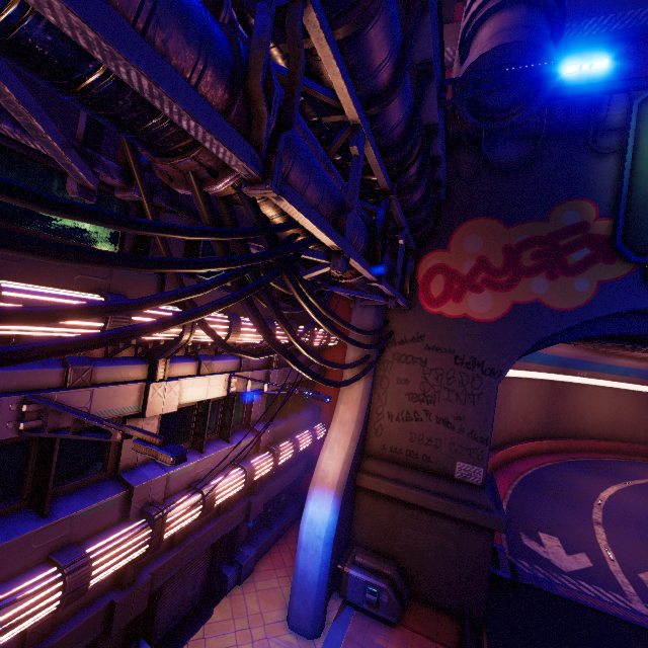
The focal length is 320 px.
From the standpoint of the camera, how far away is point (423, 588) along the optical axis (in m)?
12.0

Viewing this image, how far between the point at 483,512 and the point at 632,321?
369 inches

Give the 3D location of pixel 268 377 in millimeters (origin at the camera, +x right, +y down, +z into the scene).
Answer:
(-1985, 1912, 11656)

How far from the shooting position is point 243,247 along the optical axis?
460cm

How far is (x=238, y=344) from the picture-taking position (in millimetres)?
10117

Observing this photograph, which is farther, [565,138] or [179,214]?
[565,138]

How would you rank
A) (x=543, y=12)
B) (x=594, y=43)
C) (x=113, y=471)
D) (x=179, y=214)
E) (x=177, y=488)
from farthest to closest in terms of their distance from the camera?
(x=594, y=43)
(x=543, y=12)
(x=177, y=488)
(x=113, y=471)
(x=179, y=214)

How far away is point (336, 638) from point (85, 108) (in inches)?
545

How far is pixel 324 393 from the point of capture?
16.6 m

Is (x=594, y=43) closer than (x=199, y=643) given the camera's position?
No

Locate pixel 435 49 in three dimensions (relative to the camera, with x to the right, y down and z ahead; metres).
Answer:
(2.28, -5.59, 6.59)

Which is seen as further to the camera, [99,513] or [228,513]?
[228,513]

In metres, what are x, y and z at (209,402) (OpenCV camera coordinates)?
(-3.29, 2.24, 9.27)

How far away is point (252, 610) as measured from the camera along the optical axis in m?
10.6

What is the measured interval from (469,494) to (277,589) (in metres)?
7.67

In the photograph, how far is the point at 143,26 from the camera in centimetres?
224

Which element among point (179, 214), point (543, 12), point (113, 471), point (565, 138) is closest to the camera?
point (179, 214)

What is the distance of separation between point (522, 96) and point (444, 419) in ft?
36.0

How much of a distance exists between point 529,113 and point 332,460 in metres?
12.6

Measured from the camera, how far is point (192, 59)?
259 centimetres

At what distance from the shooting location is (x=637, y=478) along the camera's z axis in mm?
30594

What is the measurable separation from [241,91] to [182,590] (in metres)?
12.8

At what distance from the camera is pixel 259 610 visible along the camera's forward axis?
10641 millimetres
